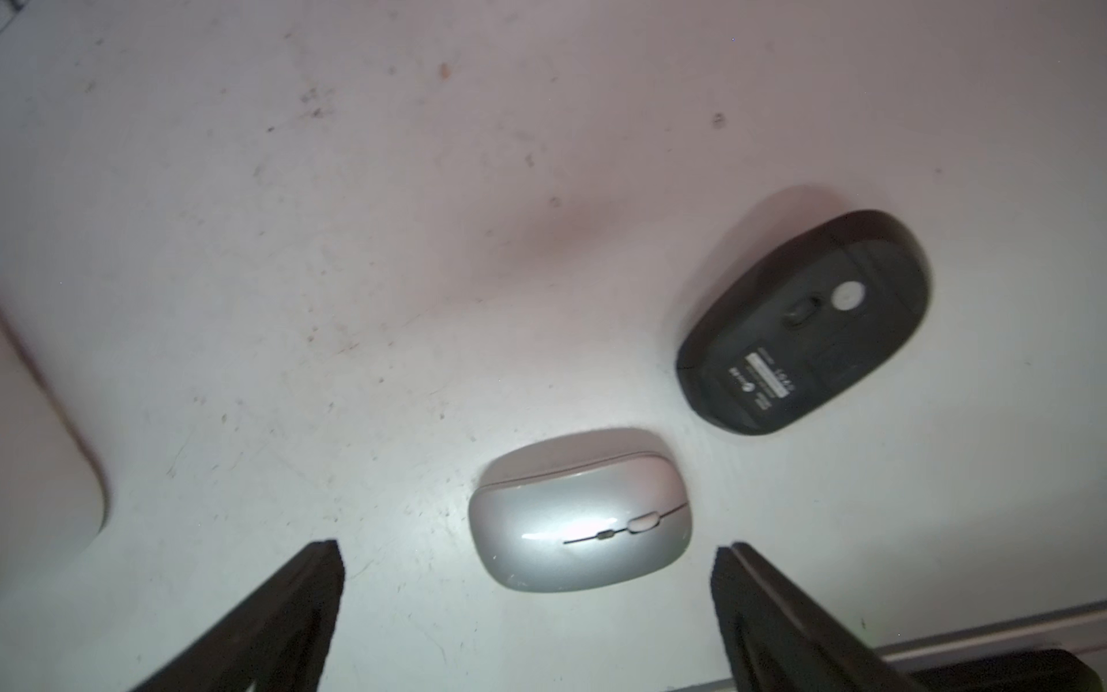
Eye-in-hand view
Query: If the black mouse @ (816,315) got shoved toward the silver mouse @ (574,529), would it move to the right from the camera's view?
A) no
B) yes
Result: A)
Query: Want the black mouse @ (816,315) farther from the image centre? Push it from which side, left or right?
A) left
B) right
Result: A)
